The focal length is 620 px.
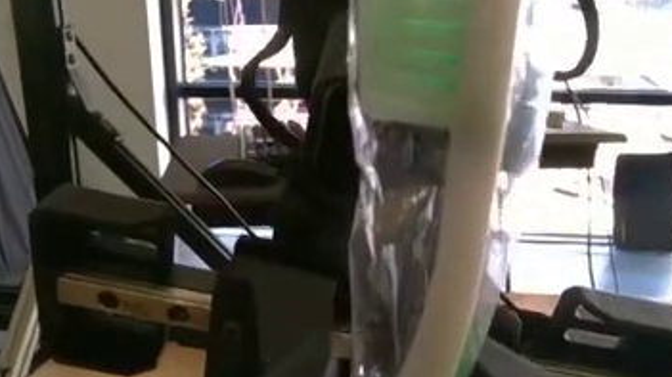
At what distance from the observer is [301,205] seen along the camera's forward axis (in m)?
0.189

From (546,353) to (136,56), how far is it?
3516mm

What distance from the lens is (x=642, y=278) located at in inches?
112.17

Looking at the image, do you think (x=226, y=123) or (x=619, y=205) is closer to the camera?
(x=619, y=205)

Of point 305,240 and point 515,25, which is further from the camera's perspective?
point 305,240

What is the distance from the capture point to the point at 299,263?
17.8cm

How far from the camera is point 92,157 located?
0.595 metres

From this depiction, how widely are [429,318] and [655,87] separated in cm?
352.5

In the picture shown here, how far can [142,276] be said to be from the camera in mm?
178

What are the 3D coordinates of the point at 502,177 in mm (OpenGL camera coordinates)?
(21, 1, -79)

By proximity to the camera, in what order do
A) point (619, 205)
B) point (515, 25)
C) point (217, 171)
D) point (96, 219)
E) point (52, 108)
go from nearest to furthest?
point (515, 25)
point (96, 219)
point (52, 108)
point (217, 171)
point (619, 205)

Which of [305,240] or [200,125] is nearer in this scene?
[305,240]

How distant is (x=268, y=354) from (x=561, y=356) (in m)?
0.089

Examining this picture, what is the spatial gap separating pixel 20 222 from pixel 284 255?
3.176 m

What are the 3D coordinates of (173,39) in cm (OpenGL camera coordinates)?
(-92.2, 84.1, -360.5)

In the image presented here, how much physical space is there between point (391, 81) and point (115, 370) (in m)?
0.145

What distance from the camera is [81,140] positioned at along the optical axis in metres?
0.575

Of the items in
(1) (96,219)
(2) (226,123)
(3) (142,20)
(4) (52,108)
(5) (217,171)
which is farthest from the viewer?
(2) (226,123)

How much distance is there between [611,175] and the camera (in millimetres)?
3160

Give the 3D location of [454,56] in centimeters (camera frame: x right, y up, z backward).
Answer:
(1.4, 1.6, -7.6)

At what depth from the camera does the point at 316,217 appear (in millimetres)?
185

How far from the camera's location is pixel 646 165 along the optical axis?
10.002ft

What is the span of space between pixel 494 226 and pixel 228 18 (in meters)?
3.651
